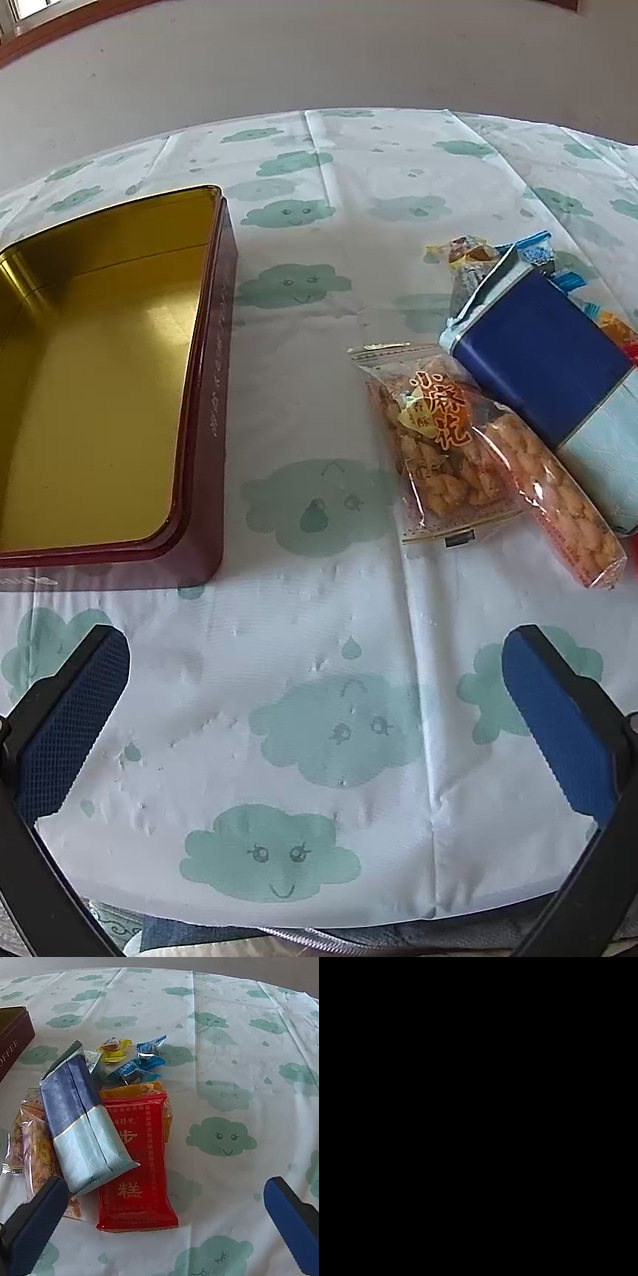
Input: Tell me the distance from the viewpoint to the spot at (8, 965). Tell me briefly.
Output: The z-distance from the camera to the spot at (8, 965) is 104.6 centimeters.
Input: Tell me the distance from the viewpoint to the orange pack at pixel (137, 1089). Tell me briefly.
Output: The z-distance from the camera to the orange pack at pixel (137, 1089) is 20.7 centimeters.
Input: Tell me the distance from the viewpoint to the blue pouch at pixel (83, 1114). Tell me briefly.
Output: The z-distance from the camera to the blue pouch at pixel (83, 1114) is 16.9 centimeters.
